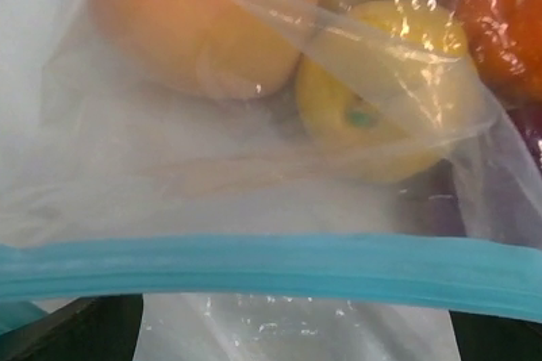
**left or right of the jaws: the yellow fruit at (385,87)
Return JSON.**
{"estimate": "right"}

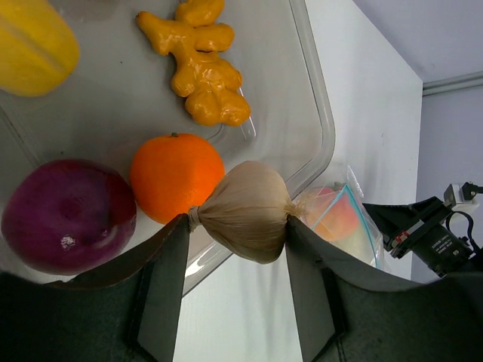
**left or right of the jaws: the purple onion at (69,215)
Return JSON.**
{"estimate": "left"}

